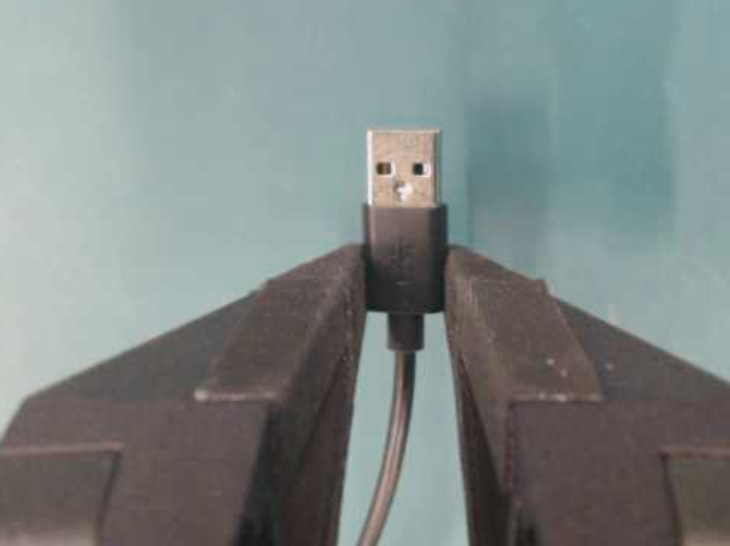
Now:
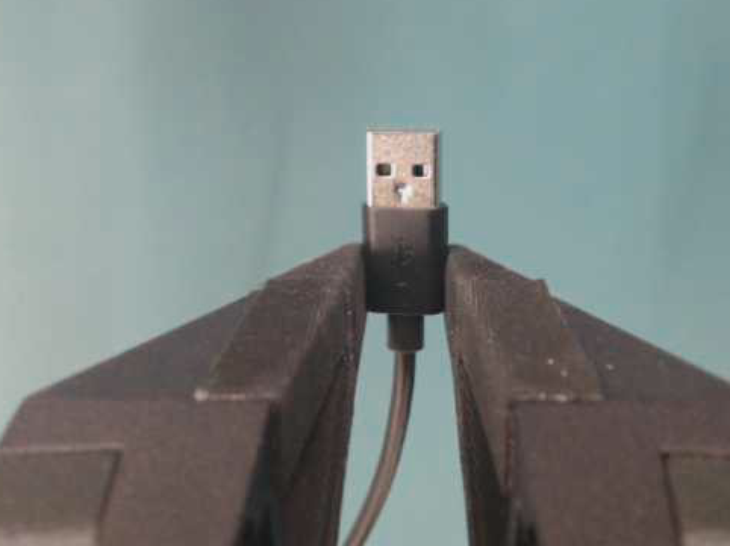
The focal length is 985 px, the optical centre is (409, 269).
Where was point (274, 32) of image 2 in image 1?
[347, 25]
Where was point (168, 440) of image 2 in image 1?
on the gripper
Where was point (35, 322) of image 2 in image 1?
hidden
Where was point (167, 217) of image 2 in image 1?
[201, 291]
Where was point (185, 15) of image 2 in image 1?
[213, 3]
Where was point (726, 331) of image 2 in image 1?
out of view
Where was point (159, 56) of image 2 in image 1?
[179, 65]
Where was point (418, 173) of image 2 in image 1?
moved
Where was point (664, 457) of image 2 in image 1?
on the gripper
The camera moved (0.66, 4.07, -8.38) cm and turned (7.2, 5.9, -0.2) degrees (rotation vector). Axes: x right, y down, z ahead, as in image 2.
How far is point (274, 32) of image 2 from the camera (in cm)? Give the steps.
Match in image 1: (347, 25)
Lens distortion: small
Corrected for the turn = (347, 25) rotated by (-7.2, -5.9, 0.2) degrees = (247, 151)
Disparity in y = 151 - 32 = 119 px
Pixels from centre = 151 - 269 = -118 px
Depth = (focal length * move down - pixels from centre * move ahead) / disparity = (985 * 4.07 - (-118) * (-8.38)) / 119 = (4008.95 - 988.84) / 119 = 3020.11 / 119 = 25.4 cm
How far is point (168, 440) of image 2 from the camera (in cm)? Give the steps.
Match in image 1: it moves with the camera, so can't triangulate
Estimated depth ≈ 7.4 cm
